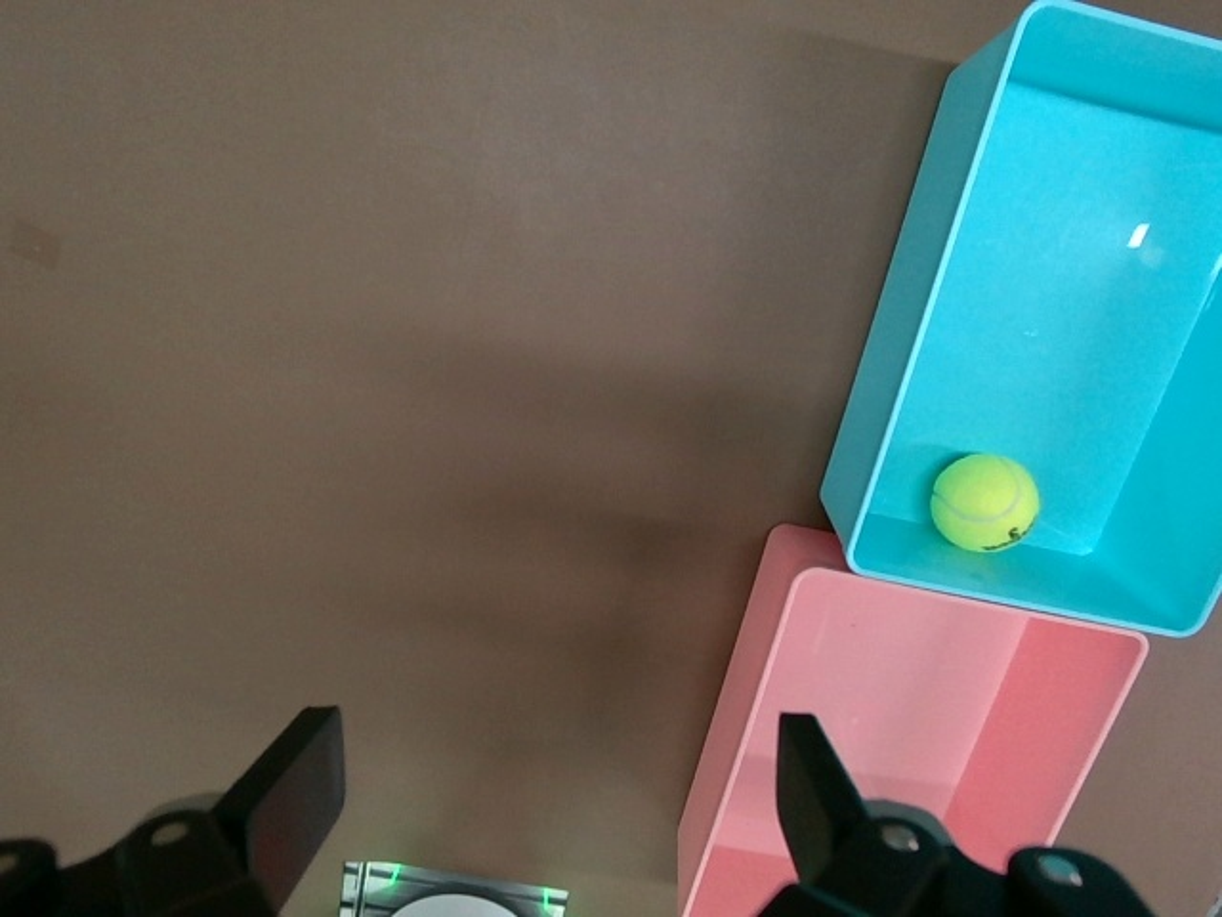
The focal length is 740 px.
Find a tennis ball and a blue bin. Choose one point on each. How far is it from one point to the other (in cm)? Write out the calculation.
Tennis ball: at (986, 497), depth: about 49.3 cm
Blue bin: at (1045, 333), depth: about 51.2 cm
Offset across the image: about 12.5 cm
Depth offset = 51.2 - 49.3 = 1.9 cm
Total distance = sqrt(offset across the image^2 + depth offset^2) = sqrt(12.5^2 + 1.9^2) = 12.6 cm
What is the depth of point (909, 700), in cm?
59.4
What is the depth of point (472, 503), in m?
0.543
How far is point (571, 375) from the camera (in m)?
0.517
